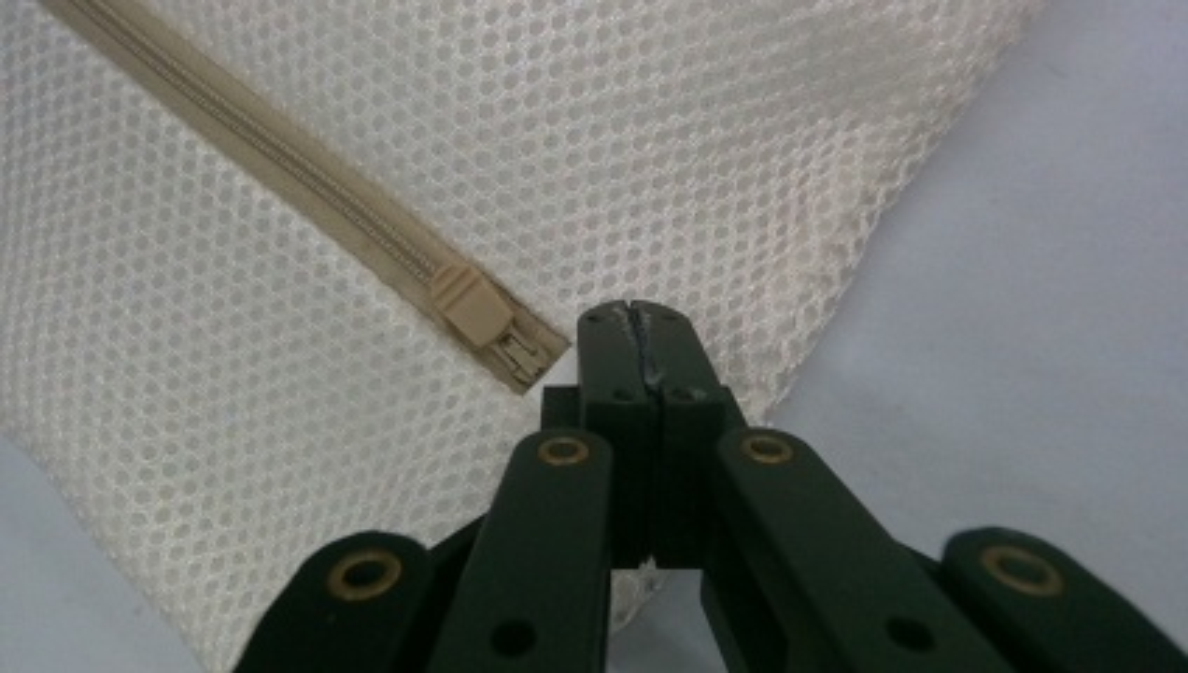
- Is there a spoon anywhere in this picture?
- No, there isn't
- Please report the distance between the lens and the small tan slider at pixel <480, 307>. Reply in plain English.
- 10.3 cm, roughly.
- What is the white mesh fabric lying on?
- A pale bluish surface
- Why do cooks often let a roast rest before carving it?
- Resting helps the meat hold on to its juices when it is cut.
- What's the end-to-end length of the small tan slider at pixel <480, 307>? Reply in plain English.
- 1.5 cm, roughly.
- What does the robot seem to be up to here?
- It seems to be getting ready to work the zipper on a mesh bag.
